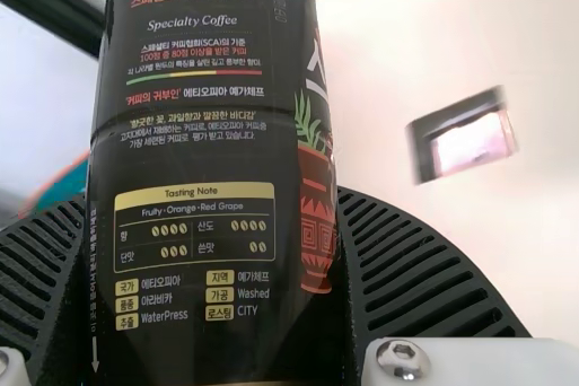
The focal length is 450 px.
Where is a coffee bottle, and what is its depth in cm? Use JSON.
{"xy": [213, 177], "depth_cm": 8.8}
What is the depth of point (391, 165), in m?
0.324
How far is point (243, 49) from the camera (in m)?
0.096
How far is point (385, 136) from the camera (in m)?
0.337
